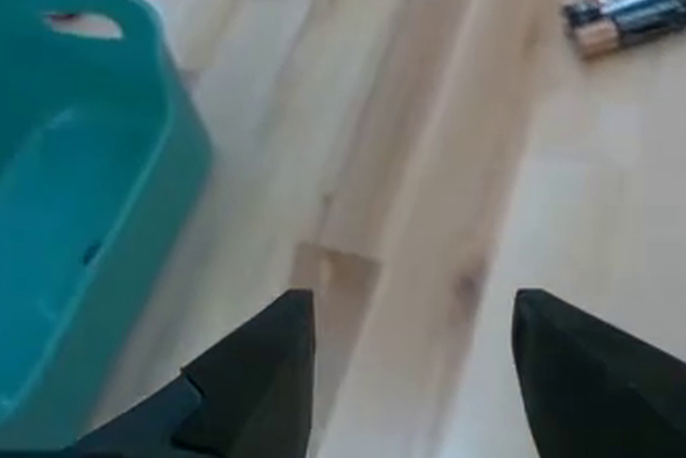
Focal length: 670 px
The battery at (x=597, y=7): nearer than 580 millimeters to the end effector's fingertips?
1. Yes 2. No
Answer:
1
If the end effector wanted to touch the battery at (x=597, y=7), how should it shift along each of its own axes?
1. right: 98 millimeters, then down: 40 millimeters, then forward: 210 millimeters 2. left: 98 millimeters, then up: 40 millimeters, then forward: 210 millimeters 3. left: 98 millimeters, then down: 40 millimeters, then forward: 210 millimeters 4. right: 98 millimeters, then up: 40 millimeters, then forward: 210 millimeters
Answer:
4
